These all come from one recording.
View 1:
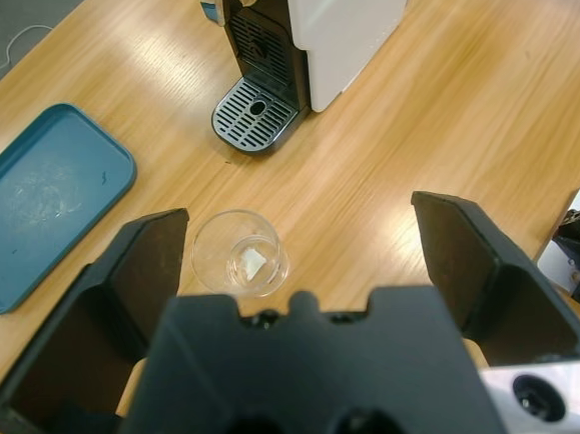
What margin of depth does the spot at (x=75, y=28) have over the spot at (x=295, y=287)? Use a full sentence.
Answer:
The front-to-back separation from the spot at (x=295, y=287) back to the spot at (x=75, y=28) is 14.5 cm.
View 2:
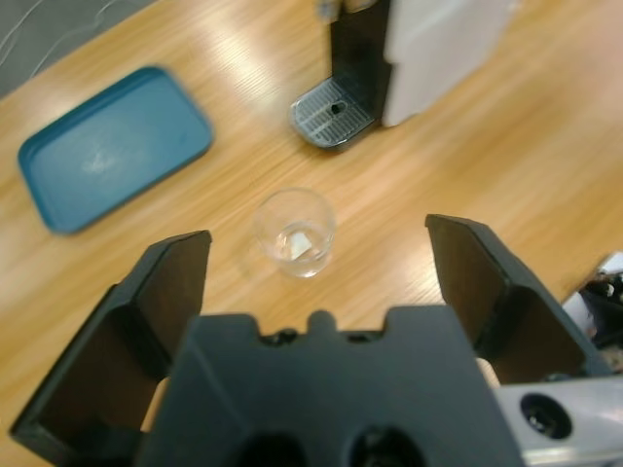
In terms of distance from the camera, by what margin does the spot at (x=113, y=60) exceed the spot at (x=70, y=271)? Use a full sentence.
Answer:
The range offset of the spot at (x=113, y=60) beyond the spot at (x=70, y=271) is 8.2 cm.
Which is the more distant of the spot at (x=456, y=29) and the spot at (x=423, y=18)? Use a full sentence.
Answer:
Between the spot at (x=423, y=18) and the spot at (x=456, y=29), the one that lies farther from the camera is the spot at (x=456, y=29).
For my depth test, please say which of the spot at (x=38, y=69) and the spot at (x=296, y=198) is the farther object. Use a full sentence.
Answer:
Looking at the spot at (x=38, y=69) and the spot at (x=296, y=198), the one further back is the spot at (x=38, y=69).
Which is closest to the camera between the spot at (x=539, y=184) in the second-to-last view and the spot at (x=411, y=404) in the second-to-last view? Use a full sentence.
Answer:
Depth-wise, of the spot at (x=539, y=184) in the second-to-last view and the spot at (x=411, y=404) in the second-to-last view, the nearer is the spot at (x=411, y=404) in the second-to-last view.
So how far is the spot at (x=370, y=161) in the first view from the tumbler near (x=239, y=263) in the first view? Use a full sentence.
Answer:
The spot at (x=370, y=161) in the first view and the tumbler near (x=239, y=263) in the first view sit about 18.4 cm from each other.
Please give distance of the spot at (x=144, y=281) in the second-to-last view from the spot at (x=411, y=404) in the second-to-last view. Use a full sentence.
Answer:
Taking depth into account, the spot at (x=144, y=281) in the second-to-last view and the spot at (x=411, y=404) in the second-to-last view are 7.8 cm apart.
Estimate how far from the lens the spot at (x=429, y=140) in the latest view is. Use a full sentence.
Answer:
The z-distance from the camera to the spot at (x=429, y=140) in the latest view is 36.3 cm.
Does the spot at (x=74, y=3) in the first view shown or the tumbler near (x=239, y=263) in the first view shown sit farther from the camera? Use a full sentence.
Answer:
Of the spot at (x=74, y=3) in the first view shown and the tumbler near (x=239, y=263) in the first view shown, the one with the larger depth is the spot at (x=74, y=3) in the first view shown.
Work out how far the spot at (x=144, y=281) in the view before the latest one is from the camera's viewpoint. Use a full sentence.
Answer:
The camera is separated from the spot at (x=144, y=281) in the view before the latest one by 8.9 cm.
